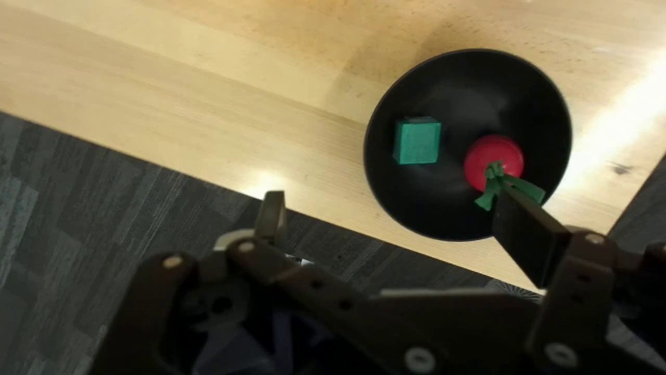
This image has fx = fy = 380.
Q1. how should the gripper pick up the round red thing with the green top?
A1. close the fingers gently around its rounded sides so it doesn't roll away or get squashed.

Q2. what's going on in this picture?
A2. a dark gripper is reaching over a wooden table toward a black bowl that holds a green block and a round red object with a green top.

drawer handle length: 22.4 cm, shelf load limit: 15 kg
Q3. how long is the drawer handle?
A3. the drawer handle is 22.4 cm long.

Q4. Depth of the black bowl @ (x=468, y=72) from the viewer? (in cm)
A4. 35 centimeters

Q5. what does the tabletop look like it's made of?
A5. it looks like it's made of light-coloured wood.

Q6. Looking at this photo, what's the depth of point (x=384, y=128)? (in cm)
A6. 37 centimeters

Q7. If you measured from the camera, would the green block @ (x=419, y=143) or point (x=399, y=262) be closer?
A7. the green block @ (x=419, y=143)

